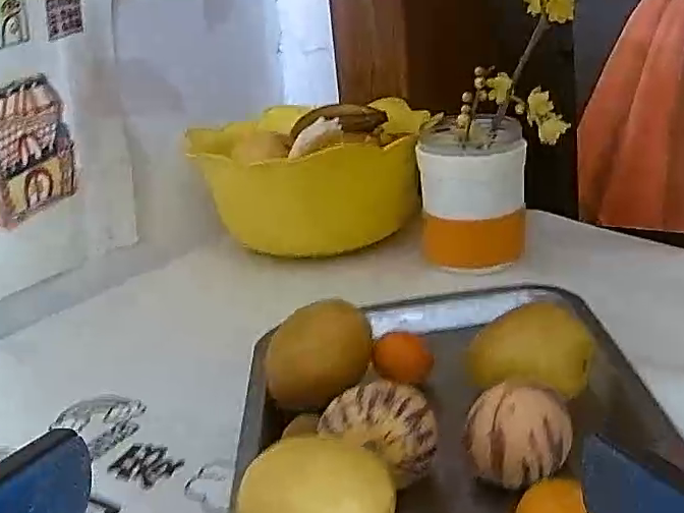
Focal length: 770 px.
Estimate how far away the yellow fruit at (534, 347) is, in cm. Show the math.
Real span ≈ 6.2 cm
Endpoints: (473, 339), (595, 355)
Apparent span = sqrt((595 - 473)^2 + (355 - 339)^2) = 123 px
Depth = focal length * real span / apparent span = 770 * 6.2 / 123 = 38.8 cm
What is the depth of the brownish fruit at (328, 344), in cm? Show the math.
Real span ≈ 6.5 cm
Endpoints: (268, 390), (365, 317)
Apparent span = sqrt((365 - 268)^2 + (390 - 317)^2) = 121 px
Depth = focal length * real span / apparent span = 770 * 6.5 / 121 = 41.4 cm
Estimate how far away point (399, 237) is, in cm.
64.9
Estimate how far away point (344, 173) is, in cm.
56.4
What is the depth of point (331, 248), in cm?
60.4
